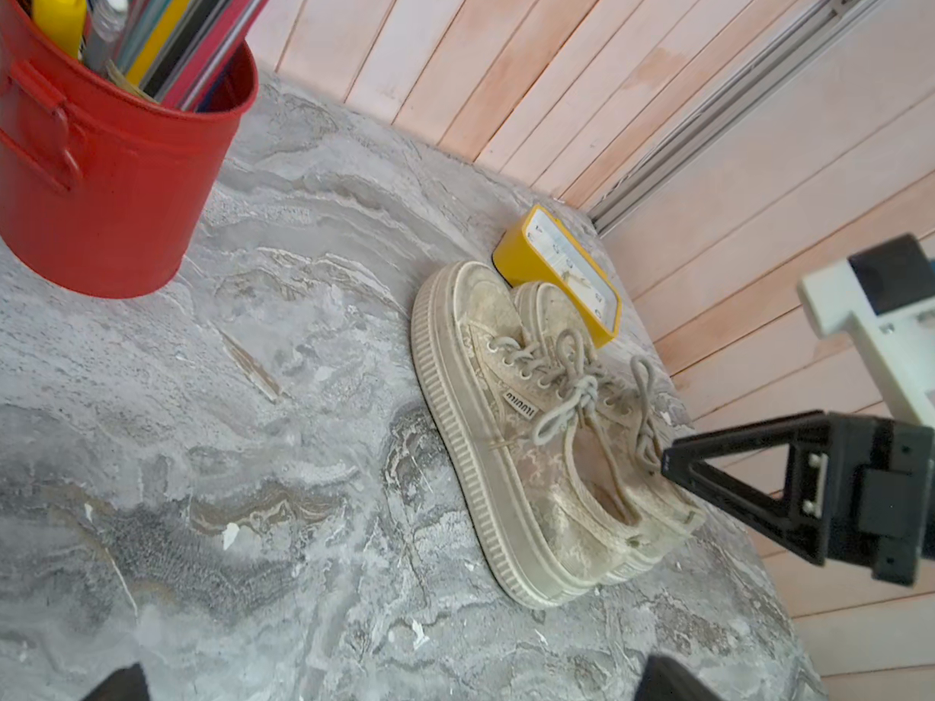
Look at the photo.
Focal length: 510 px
Q1. The shoe seen at x=510, y=406 is on the left or the right of the end effector?
A1. Right.

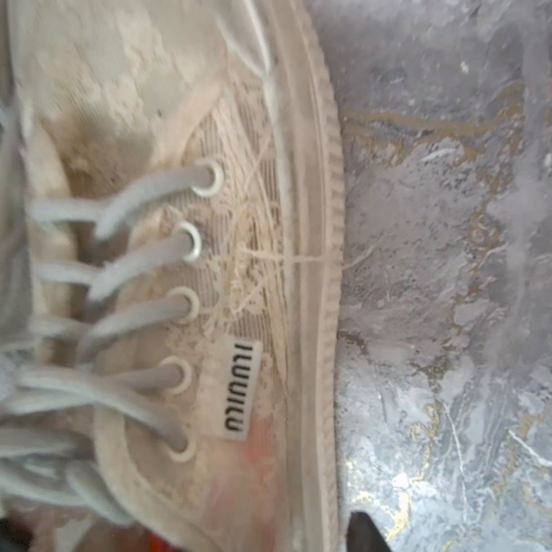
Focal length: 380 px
Q2. The shoe seen at x=173, y=130 is on the left or the right of the end effector?
A2. Left.

